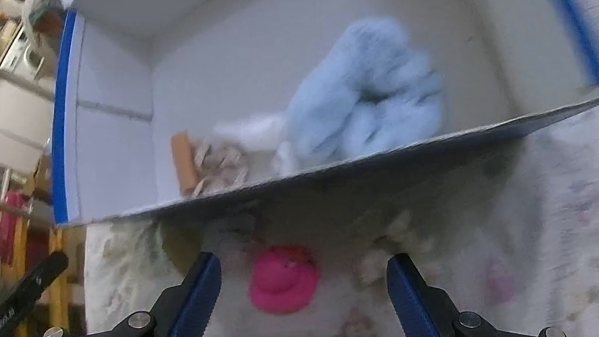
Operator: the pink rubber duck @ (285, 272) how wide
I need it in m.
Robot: 0.042
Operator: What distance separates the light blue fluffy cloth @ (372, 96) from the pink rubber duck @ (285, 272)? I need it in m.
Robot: 0.115
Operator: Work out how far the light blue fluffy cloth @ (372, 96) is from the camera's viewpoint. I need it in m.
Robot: 0.176
